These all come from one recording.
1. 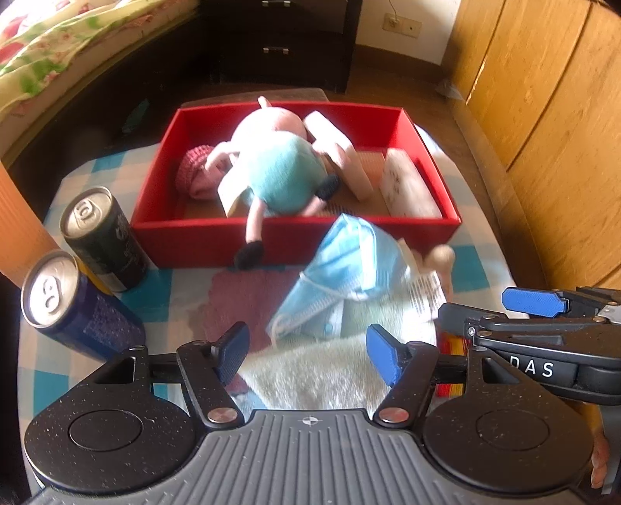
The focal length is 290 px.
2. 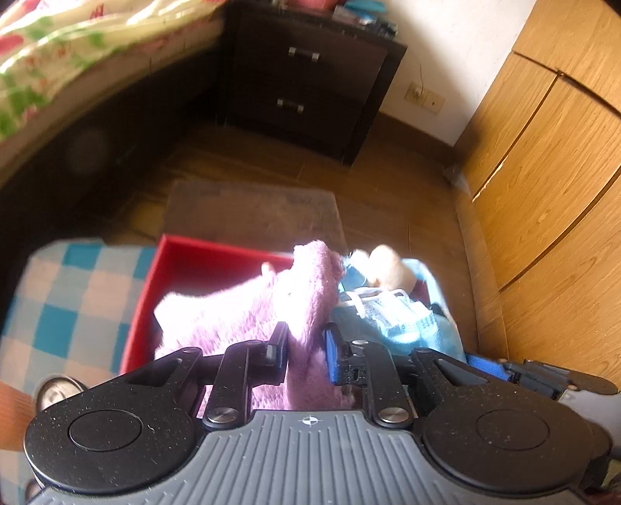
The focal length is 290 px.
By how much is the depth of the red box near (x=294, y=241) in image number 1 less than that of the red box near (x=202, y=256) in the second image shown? 3.6 cm
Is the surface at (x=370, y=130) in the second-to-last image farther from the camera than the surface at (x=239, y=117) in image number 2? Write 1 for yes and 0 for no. 0
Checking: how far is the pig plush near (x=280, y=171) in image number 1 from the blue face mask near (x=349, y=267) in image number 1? Approx. 8.2 cm
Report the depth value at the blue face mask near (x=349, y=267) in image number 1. Approx. 20.0 cm
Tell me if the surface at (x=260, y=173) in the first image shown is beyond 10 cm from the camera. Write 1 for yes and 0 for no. 1
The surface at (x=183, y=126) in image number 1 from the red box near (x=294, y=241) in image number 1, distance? Approx. 20.7 cm
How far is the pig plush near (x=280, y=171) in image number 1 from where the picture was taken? Approx. 19.1 cm
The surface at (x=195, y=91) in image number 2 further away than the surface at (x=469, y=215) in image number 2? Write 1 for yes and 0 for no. 0
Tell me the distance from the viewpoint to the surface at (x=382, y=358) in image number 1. Approx. 11.0 cm
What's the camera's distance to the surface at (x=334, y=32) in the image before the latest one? Approx. 71.8 cm
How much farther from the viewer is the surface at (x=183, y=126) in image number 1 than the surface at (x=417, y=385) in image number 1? Approx. 21.8 cm
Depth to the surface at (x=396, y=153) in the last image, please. Approx. 114.4 cm
